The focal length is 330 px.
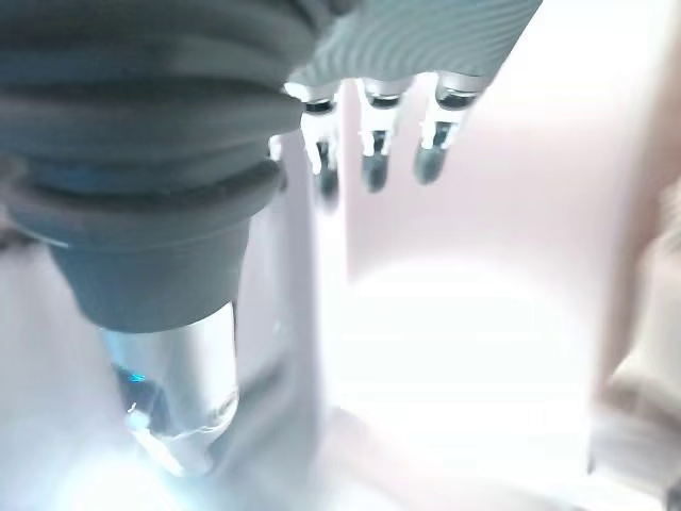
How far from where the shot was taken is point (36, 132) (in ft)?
0.144

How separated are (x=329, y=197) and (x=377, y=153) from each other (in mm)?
33

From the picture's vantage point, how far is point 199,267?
0.221 ft

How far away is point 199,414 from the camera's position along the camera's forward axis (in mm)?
97

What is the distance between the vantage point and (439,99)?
131 mm

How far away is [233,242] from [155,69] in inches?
1.33

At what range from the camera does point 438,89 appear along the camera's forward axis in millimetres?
122

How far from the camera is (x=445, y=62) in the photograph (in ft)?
0.303

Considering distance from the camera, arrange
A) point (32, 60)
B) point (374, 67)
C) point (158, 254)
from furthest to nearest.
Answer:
point (374, 67), point (158, 254), point (32, 60)

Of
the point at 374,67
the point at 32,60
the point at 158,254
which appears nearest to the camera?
the point at 32,60

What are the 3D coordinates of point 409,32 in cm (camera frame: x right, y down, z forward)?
(2.0, -5.7, 8.0)

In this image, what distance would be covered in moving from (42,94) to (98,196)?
0.047 ft

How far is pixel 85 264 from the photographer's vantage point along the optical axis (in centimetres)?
5.5

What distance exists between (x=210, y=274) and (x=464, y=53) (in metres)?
0.088

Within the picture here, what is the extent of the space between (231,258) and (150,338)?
0.023 metres

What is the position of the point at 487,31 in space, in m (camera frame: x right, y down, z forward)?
(0.042, -0.061, 0.086)

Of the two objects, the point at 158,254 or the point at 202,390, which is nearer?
the point at 158,254

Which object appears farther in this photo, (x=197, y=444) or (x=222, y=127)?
(x=197, y=444)

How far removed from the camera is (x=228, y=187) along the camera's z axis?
6.2 centimetres

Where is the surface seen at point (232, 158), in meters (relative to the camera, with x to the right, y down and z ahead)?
(-0.017, -0.021, 0.061)

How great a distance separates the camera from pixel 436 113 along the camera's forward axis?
0.474ft

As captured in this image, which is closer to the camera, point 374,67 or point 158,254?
point 158,254

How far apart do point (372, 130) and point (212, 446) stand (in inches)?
5.51
